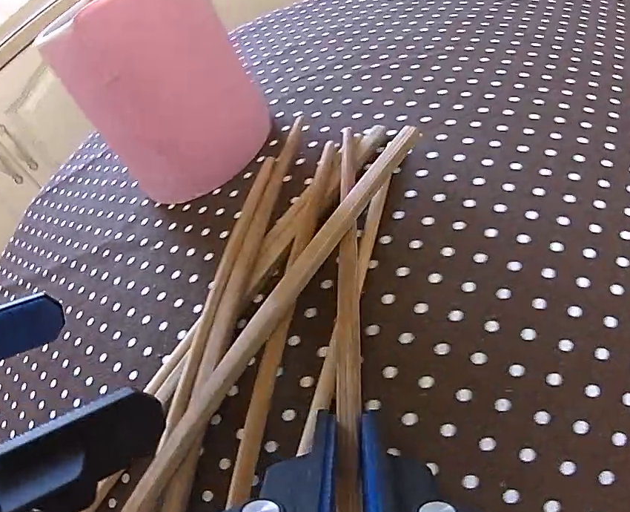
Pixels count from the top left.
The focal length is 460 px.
- For this image, determine the depth of pixel [35, 372]. (in metres) Leave out the unit.
= 0.188
- Roughly how far is pixel [180, 341] from pixel [485, 327] in the actual scene? (in metres) Leave out the unit.
= 0.108
- Which object has the greater depth, pixel [181, 420] or pixel [339, 252]?
= pixel [339, 252]
- What depth would a depth sensor at the camera report for pixel [93, 332]? (in metres) Leave out the unit.
= 0.187
- i need the depth for pixel [180, 341]
(in metres) Leave out the unit.
= 0.164
- depth of pixel [115, 470]
(in metres) Leave out the unit.
= 0.084
- 0.3 meters: is pixel [485, 327] farther than that from the camera?
= no
